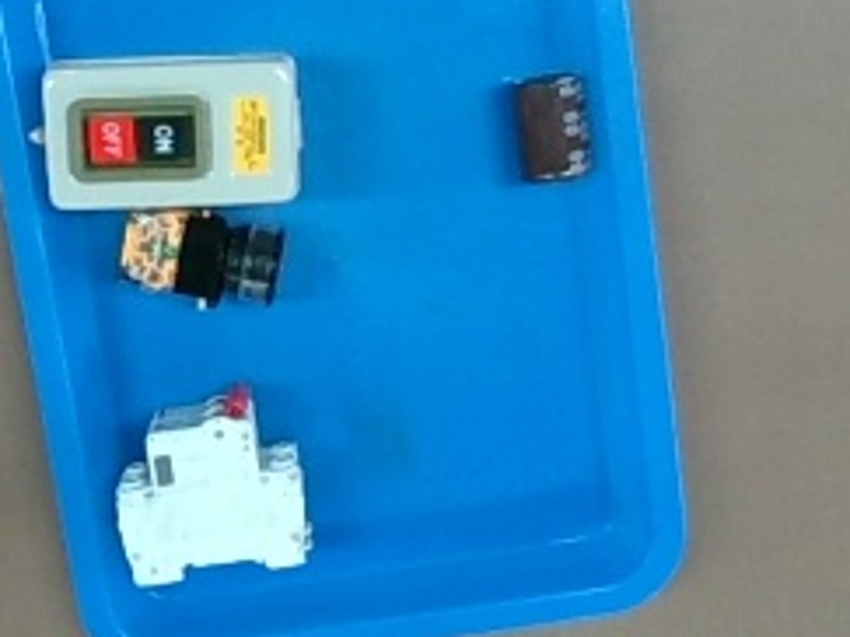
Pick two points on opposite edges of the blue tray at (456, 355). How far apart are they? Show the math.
Physical span ≈ 26.3 cm
Opposite edges: (21, 305), (647, 210)
Span in pixels = √((647 − 21)² + (305 − 210)²) = 633 px
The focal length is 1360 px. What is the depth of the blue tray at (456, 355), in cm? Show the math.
Depth = focal length × physical span / span in pixels = 1360 × 26.3 / 633 = 56.5 cm
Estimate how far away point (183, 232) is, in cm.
56.2
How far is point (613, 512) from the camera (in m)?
0.607
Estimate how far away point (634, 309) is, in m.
0.571
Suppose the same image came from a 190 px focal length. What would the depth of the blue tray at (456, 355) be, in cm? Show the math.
Depth = focal length × physical span / span in pixels = 190 × 26.3 / 633 = 7.9 cm
